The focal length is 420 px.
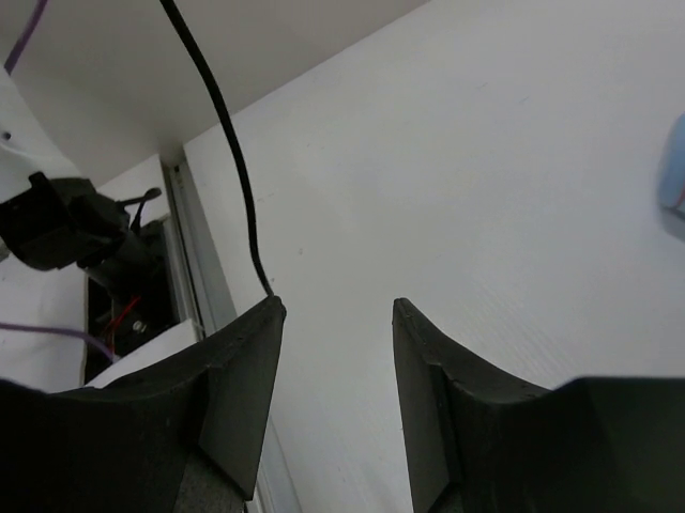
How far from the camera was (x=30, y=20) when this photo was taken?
1.673 ft

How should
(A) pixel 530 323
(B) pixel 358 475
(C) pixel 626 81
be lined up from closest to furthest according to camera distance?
(B) pixel 358 475 < (A) pixel 530 323 < (C) pixel 626 81

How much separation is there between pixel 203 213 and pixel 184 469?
0.514 metres

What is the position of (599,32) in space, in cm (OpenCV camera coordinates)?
(29.3, -26.1, 49.0)

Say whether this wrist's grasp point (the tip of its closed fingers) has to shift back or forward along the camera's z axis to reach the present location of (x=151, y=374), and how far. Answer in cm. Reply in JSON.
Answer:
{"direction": "back", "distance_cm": 7.0}

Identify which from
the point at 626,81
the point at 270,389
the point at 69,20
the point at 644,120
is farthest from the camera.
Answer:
the point at 69,20

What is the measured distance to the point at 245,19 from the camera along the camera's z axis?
62.6 cm

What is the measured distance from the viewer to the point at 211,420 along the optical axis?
78 millimetres

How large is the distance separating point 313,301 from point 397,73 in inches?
15.08

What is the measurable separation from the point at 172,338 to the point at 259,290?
0.092 metres

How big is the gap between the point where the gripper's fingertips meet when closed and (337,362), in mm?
191

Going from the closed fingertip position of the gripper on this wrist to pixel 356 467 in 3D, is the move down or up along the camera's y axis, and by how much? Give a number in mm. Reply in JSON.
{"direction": "down", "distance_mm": 121}

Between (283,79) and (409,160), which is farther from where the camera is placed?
(283,79)

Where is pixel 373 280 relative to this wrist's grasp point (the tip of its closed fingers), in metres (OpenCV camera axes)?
(0.024, 0.005, 0.220)

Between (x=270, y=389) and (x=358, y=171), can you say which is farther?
(x=358, y=171)

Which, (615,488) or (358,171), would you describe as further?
(358,171)

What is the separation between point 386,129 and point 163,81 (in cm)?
36.2

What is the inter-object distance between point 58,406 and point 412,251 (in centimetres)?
34.4

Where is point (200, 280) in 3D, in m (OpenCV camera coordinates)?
(-0.165, 0.030, 0.458)

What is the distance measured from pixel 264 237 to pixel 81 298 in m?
0.244

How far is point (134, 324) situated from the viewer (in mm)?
431

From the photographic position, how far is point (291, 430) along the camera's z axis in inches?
12.04

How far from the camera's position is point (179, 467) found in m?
0.064

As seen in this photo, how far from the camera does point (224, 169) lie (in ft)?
1.936

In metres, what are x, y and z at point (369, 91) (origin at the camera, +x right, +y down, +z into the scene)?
(0.025, -0.228, 0.589)

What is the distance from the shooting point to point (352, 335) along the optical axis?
0.340 metres

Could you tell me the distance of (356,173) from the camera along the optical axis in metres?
0.477
